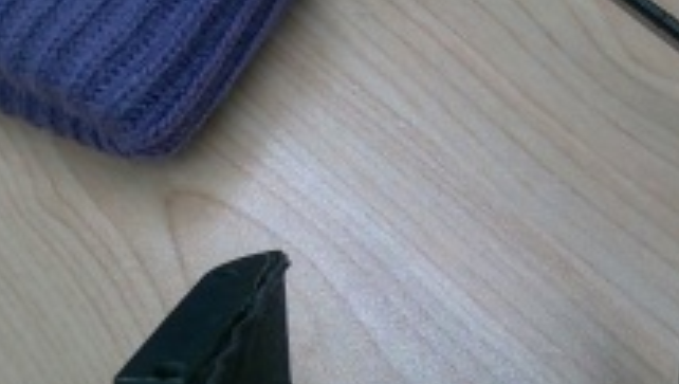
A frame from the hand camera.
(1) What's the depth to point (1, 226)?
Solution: I'd estimate 5.8 in.
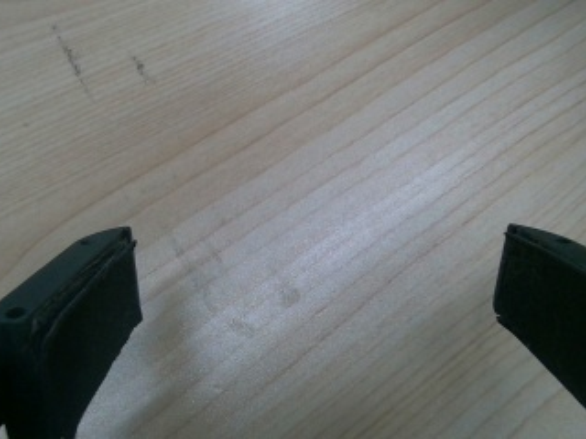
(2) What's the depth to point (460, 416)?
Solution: I'd estimate 4.2 in.
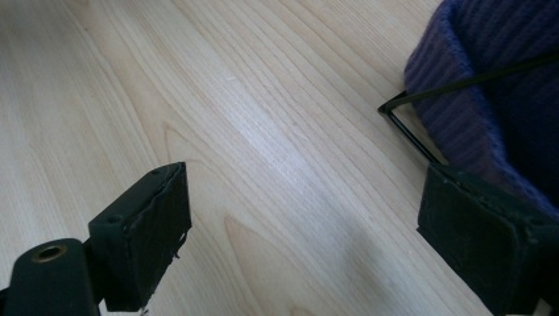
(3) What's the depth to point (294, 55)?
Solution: I'd estimate 7.8 in.
